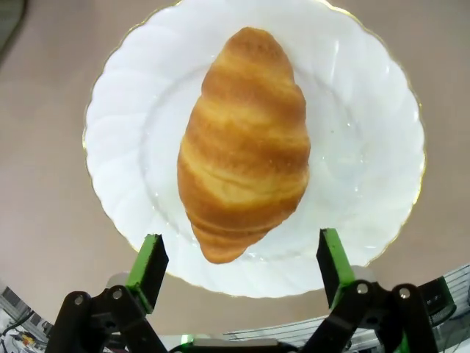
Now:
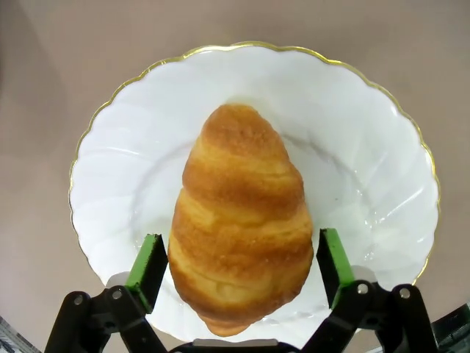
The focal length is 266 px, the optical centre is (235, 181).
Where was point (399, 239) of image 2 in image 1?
[387, 179]
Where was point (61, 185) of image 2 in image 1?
[75, 107]
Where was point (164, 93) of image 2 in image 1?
[194, 19]
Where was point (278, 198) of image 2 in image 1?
[285, 106]
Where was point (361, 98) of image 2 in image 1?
[359, 41]
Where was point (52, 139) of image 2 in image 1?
[75, 62]
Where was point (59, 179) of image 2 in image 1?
[75, 101]
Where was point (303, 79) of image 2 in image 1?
[312, 20]
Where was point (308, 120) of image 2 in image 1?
[313, 53]
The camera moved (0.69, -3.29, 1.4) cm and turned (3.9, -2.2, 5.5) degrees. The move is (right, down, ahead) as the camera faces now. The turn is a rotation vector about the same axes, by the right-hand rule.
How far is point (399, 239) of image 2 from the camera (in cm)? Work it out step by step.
In image 1: (387, 179)
Lens distortion: too large to triangulate
Depth by eye: about 12.6 cm
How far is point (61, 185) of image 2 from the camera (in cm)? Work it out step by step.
In image 1: (75, 107)
Lens distortion: too large to triangulate
Depth by eye: about 15.3 cm
